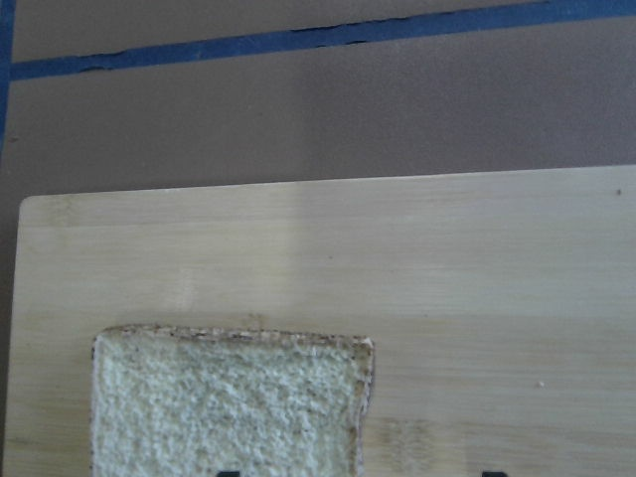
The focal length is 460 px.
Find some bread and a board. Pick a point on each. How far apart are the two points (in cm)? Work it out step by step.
Bread: at (193, 401), depth ≈ 18.3 cm
Board: at (489, 282), depth ≈ 17.3 cm
Offset in the image plane ≈ 12.4 cm
Depth offset = 18.3 - 17.3 = 1.0 cm
Straight-line distance = sqrt(offset in the image plane^2 + depth offset^2) = sqrt(12.4^2 + 1.0^2) = 12.4 cm
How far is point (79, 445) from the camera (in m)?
0.197
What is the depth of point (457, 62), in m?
0.197
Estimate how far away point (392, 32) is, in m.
0.205
